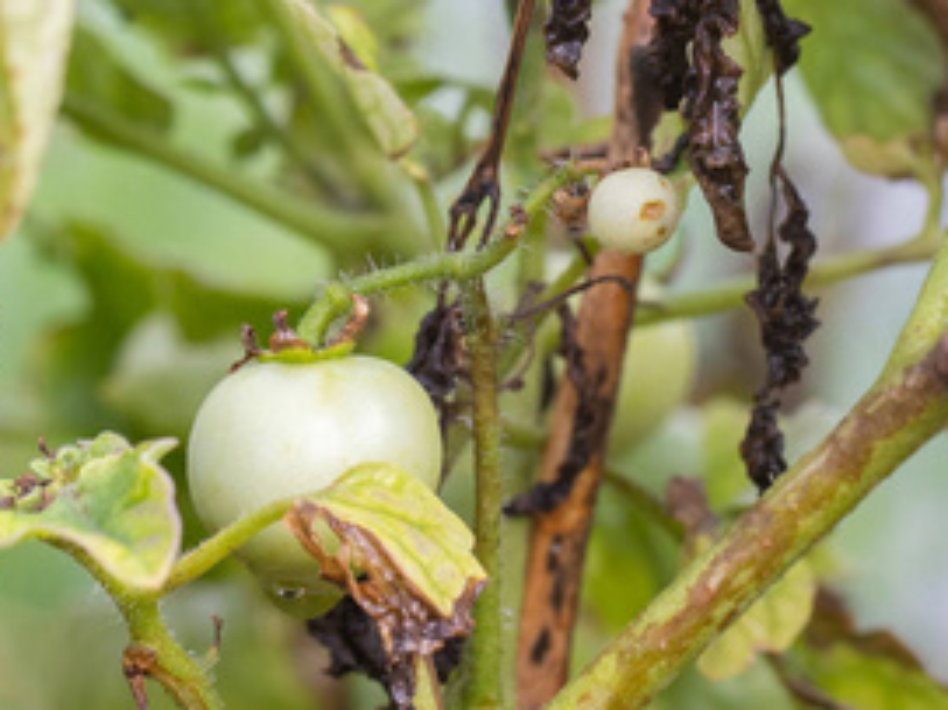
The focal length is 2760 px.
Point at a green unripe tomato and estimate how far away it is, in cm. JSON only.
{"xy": [302, 452], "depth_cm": 47.5}
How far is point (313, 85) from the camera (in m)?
0.711
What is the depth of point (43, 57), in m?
0.379
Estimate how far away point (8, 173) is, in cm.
38.2
